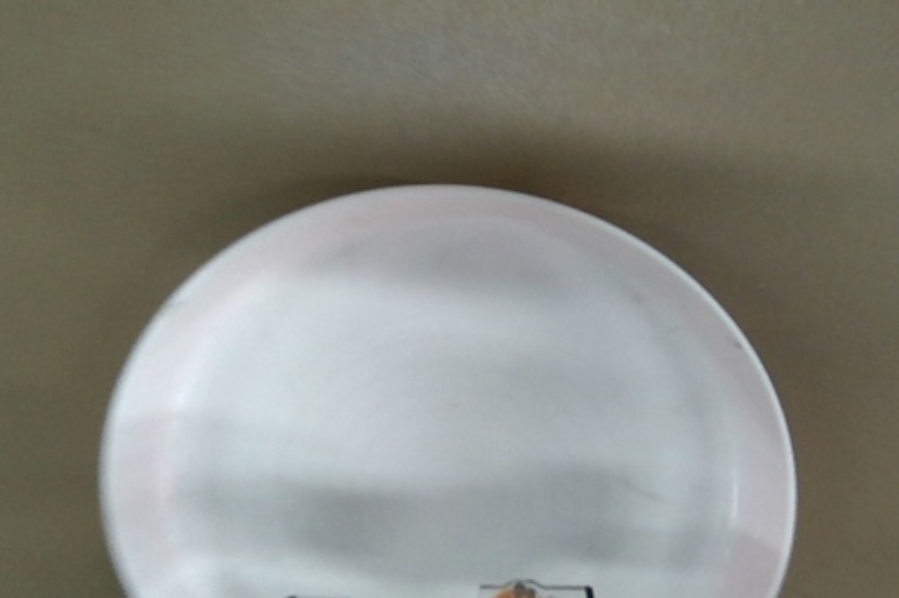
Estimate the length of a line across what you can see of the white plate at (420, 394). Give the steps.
Actual size ≈ 17.2 cm
Edge pixels: (106, 424), (787, 441)
Size in the image = √((787 - 106)² + (441 - 424)²) = 681 px
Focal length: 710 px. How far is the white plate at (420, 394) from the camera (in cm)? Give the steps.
Distance = focal length × actual size / size in the image = 710 × 17.2 / 681 = 17.9 cm
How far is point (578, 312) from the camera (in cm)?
18.4
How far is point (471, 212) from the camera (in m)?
0.170
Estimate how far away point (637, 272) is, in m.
0.173
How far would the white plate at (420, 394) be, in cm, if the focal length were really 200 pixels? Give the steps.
Distance = focal length × actual size / size in the image = 200 × 17.2 / 681 = 5.1 cm
